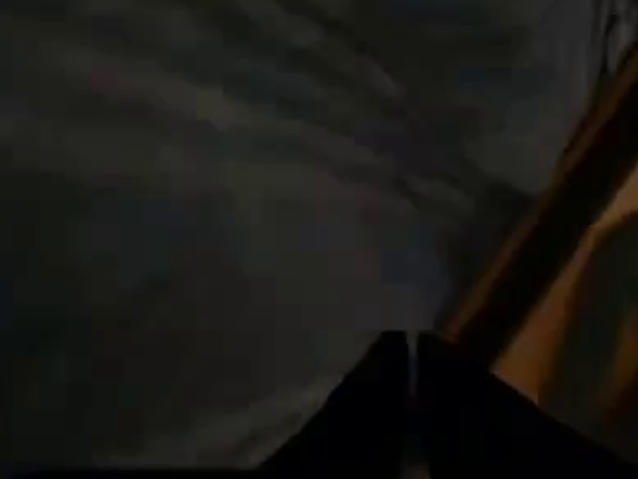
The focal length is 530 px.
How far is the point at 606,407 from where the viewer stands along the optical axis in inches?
8.92

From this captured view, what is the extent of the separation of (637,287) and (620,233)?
0.089 ft

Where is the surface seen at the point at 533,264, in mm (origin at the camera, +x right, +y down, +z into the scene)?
(103, 12, 247)

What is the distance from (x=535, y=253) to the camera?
0.248 meters

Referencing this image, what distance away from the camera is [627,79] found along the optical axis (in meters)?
0.248

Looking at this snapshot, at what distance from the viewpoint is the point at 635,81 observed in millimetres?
248

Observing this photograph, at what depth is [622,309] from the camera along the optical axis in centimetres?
23.5

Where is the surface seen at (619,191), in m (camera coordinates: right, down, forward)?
(0.148, -0.024, 0.251)

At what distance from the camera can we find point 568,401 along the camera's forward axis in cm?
23.3

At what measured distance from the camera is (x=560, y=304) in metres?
0.244

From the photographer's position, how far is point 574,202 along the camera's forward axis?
0.249 meters

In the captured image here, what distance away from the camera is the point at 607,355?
0.232 meters

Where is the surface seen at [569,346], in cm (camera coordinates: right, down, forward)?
(11.8, 5.1, 23.9)
